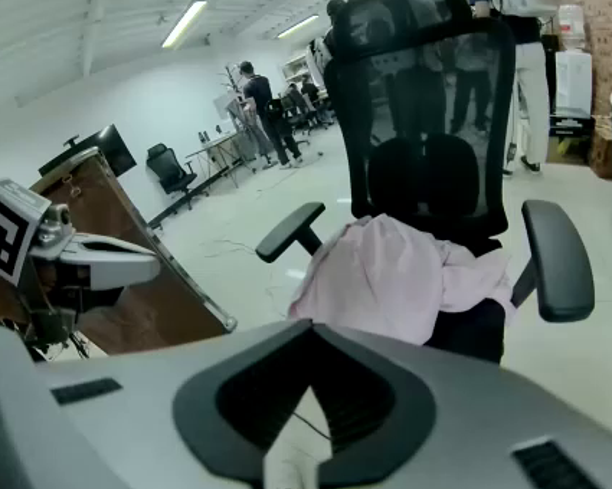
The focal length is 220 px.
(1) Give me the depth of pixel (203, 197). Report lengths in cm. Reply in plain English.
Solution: The range from the camera to pixel (203, 197) is 340.9 cm.
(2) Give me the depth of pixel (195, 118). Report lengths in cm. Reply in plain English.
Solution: The range from the camera to pixel (195, 118) is 341.6 cm.
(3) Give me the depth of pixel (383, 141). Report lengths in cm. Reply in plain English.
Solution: The range from the camera to pixel (383, 141) is 54.2 cm.
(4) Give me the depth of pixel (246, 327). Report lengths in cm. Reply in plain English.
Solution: The range from the camera to pixel (246, 327) is 116.9 cm.
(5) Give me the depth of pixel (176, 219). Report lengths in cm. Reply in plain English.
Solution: The range from the camera to pixel (176, 219) is 310.5 cm.
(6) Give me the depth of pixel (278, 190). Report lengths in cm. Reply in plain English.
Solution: The range from the camera to pixel (278, 190) is 245.8 cm.
